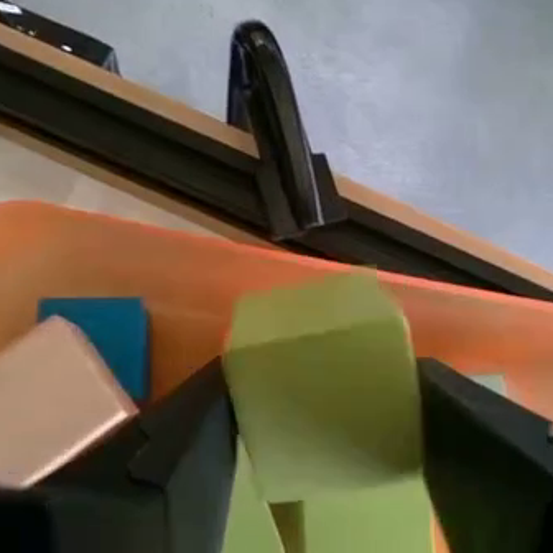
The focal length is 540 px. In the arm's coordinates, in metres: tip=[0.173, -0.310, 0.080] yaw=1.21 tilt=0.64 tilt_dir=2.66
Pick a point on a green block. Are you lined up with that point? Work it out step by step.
Green block: at (321, 387)
Where the gripper would land if lowered vertically: (321, 384)
Offset right in the image ≈ -0.003 m
Offset up in the image ≈ -0.002 m
Image right, in the arm's axes = (cos(yaw), sin(yaw)) = (cos(1.21), sin(1.21)) = (0.353, 0.936)
Image up, in the arm's axes = (-sin(yaw), cos(yaw)) = (-0.936, 0.353)
Move = offset right × image right + offset up × image up = -0.003 × (0.353, 0.936) + (-0.002) × (-0.936, 0.353) = (0.001, -0.004) m
Target = tip + move = (0.173, -0.310) + (0.001, -0.004) = (0.174, -0.314) m
Length of the move = √(0.001² + (-0.004)²) = 0.004 m
Lined up (within 0.02 m)? 0.004 < 0.02, so yes
